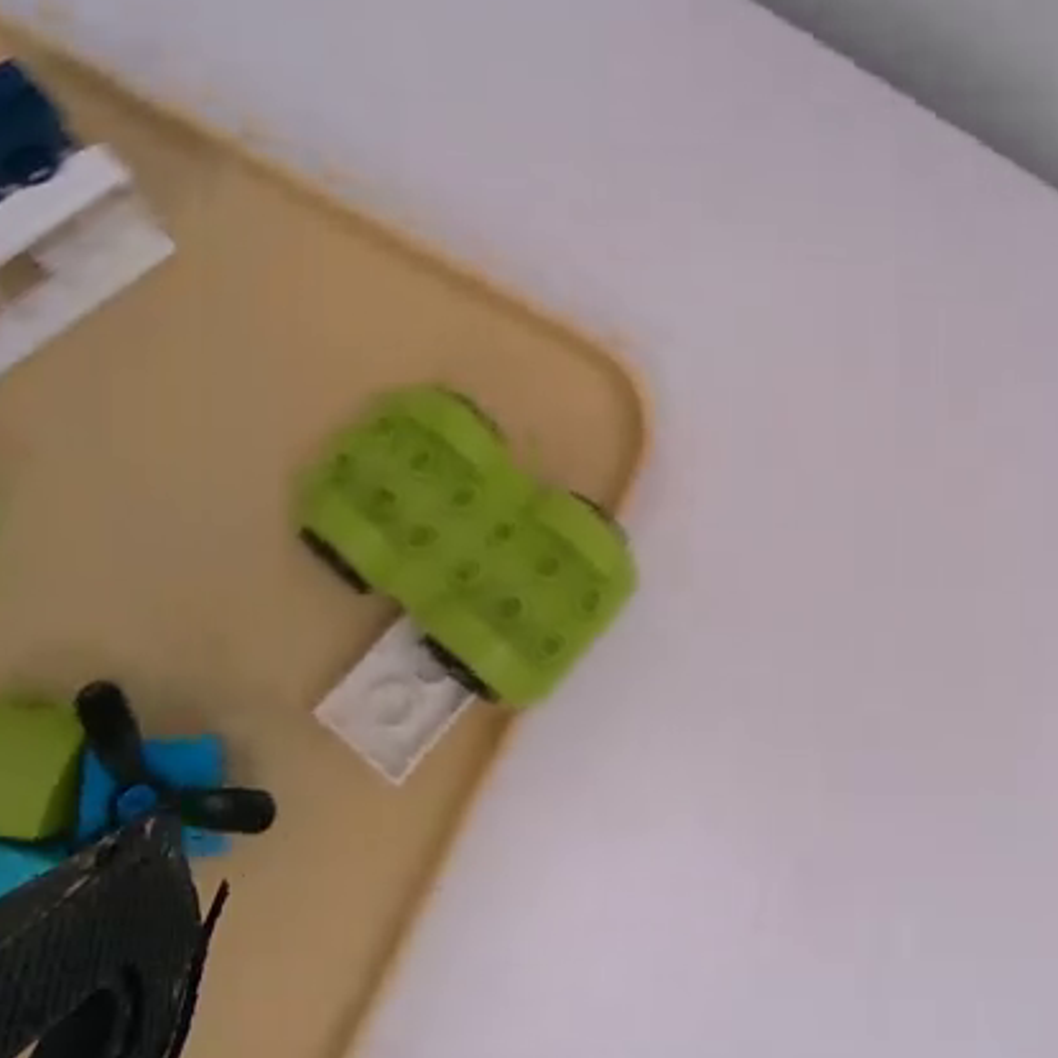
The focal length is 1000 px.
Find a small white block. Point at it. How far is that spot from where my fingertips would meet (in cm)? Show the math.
Where the fingertips would meet: at (676, 880), depth: about 9.5 cm
Small white block: at (393, 699), depth: about 29.2 cm
Ahead = object depth - fingertip depth = 29.2 - 9.5 = 19.7 cm
Right of the fingertips: about -8.2 cm
Down from the fingertips: about 1.8 cm
Distance = sqrt(ahead^2 + right^2 + down^2) = sqrt(19.7^2 + (-8.2)^2 + 1.8^2) = 21.4 cm
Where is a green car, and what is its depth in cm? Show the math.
Position in the image: (467, 541)
Edges: (342, 430), (590, 643)
Size in pixels = sqrt((590 - 342)^2 + (643 - 430)^2) = 327 px
Actual size: about 9.8 cm
Distance = focal length * actual size / size in pixels = 1000 * 9.8 / 327 = 30.0 cm
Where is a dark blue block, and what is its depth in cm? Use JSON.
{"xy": [1, 128], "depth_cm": 27.3}
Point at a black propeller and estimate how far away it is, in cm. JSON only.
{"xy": [141, 778], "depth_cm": 25.9}
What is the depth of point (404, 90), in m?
0.332
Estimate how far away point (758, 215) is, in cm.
35.5
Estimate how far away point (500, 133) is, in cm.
33.8
